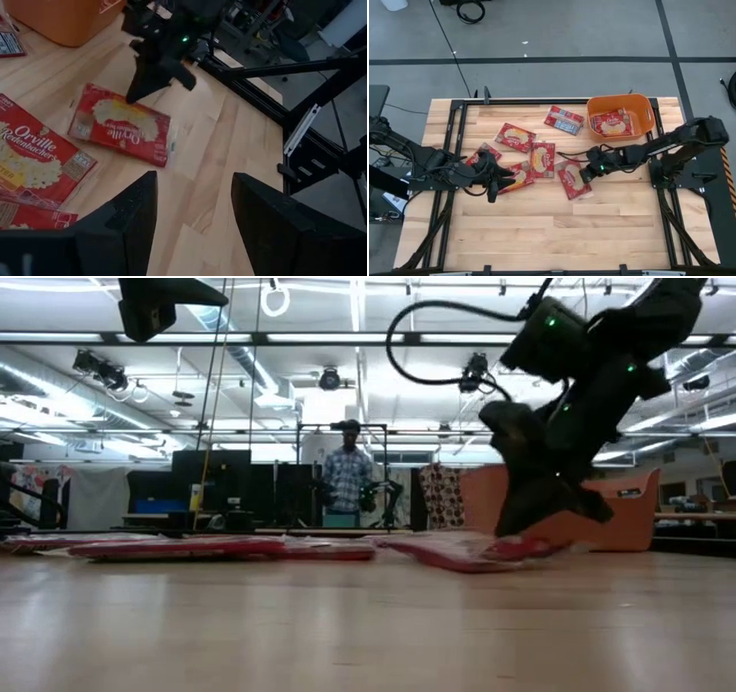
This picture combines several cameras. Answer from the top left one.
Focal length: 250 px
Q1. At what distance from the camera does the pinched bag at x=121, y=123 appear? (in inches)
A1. 15.9 inches

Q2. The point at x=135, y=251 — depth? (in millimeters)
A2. 69 millimeters

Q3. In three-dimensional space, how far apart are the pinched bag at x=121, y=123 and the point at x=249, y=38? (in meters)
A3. 3.509 meters

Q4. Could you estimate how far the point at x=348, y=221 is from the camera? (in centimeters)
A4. 241.6 centimeters

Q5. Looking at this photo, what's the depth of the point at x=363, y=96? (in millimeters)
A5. 5106 millimeters

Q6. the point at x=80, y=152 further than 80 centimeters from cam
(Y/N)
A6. N

